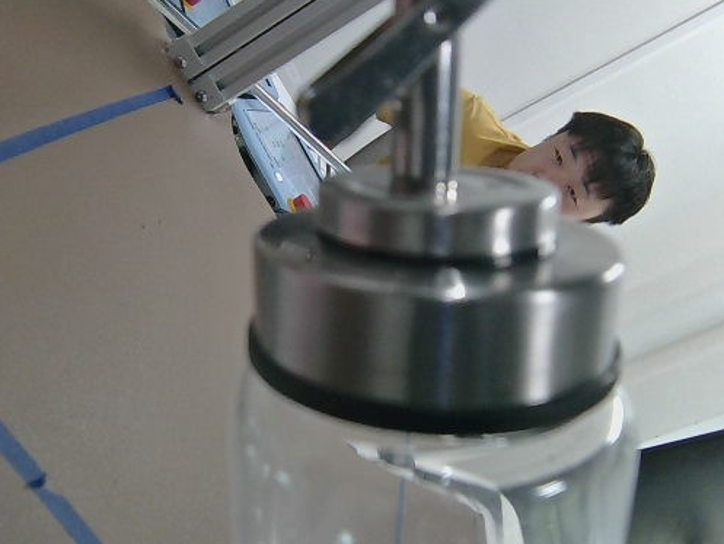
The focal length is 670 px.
- Checking: how far is the spot at pixel <351, 59> from my camera right now?
- 0.230 m
- checking depth order, the spot at pixel <159, 393> or the spot at pixel <51, 353> nearer the camera?
- The spot at pixel <51, 353>
- Please give distance of the spot at pixel <158, 196> from the spot at pixel <351, 59>.
- 0.268 m
- What's the z-distance of the spot at pixel <181, 487> from the camera?
- 0.349 m
